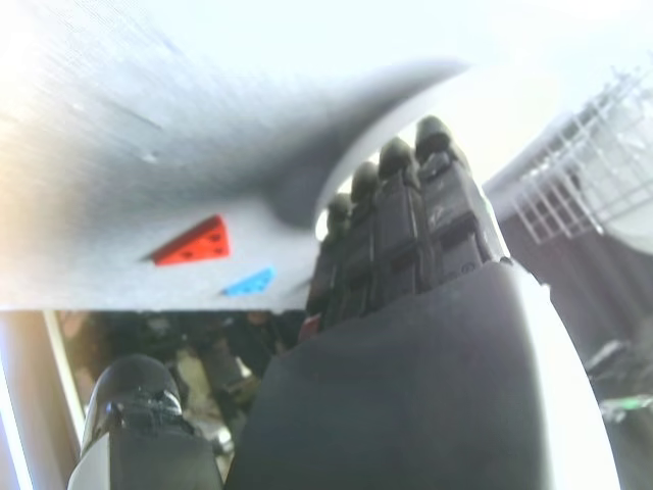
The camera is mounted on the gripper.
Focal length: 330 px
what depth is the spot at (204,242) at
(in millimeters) 216 mm
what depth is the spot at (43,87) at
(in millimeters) 96 mm
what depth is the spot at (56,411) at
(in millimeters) 421 mm
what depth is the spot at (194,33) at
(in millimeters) 105 mm
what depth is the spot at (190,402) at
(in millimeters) 2228 mm
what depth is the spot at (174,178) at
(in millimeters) 161 mm
